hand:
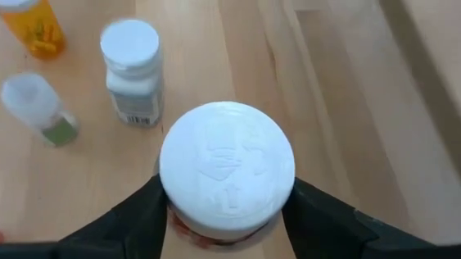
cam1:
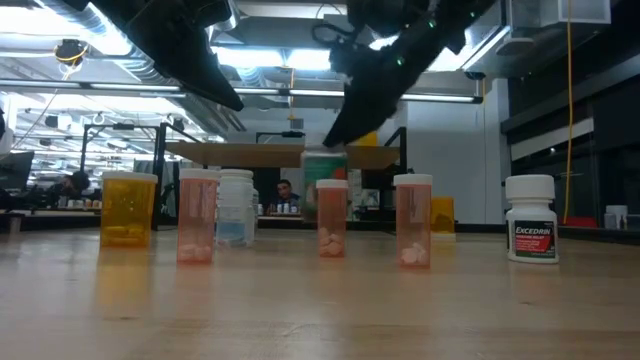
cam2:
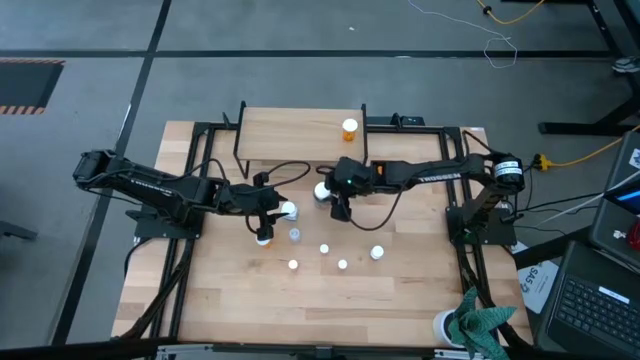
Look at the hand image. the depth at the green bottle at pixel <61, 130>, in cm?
21.0
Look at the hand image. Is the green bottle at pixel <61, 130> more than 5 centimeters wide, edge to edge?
No
